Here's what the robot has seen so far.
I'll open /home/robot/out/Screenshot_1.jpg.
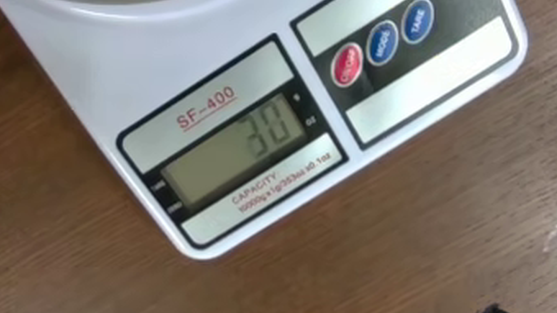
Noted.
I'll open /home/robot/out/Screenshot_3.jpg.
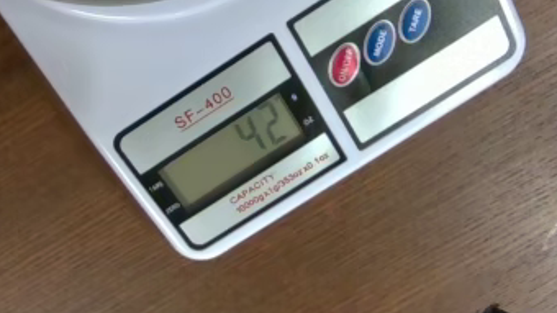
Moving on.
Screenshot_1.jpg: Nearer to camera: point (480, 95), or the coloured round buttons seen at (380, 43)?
Pretty sure it's the coloured round buttons seen at (380, 43).

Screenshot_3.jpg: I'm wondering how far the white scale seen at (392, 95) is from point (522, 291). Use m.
~0.113 metres

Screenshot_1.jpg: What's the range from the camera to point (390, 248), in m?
I'd say 0.232 metres.

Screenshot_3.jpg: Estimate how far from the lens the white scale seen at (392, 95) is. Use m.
Around 0.199 metres.

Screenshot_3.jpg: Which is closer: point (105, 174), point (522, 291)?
I'd say point (105, 174).

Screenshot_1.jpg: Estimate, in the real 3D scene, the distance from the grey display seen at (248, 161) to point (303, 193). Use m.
I get 0.025 metres.

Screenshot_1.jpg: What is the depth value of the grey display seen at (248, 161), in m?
Looks like 0.197 metres.

